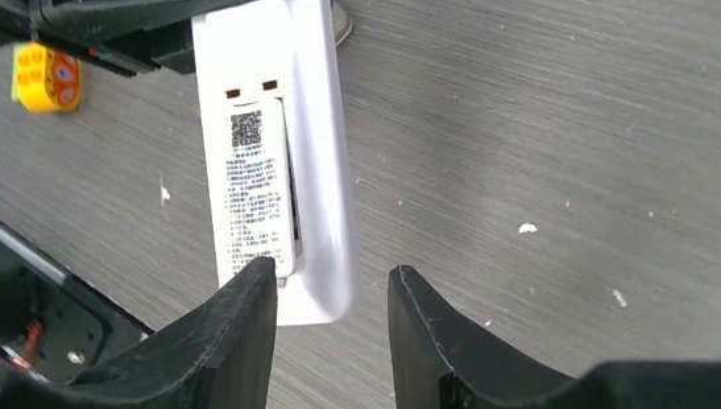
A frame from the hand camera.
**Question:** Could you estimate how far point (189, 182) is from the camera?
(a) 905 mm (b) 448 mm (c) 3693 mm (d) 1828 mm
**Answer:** b

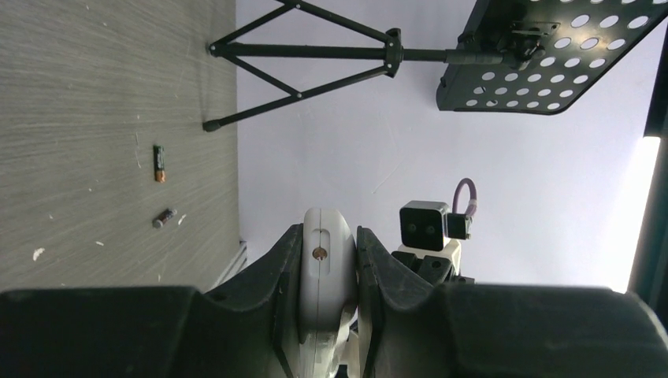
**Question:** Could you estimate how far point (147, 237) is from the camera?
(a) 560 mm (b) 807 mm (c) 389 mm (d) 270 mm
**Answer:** c

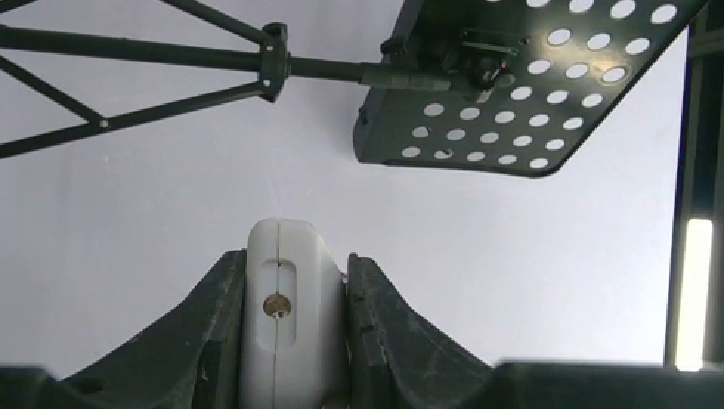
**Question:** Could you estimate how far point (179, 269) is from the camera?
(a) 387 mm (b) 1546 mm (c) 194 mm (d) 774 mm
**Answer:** d

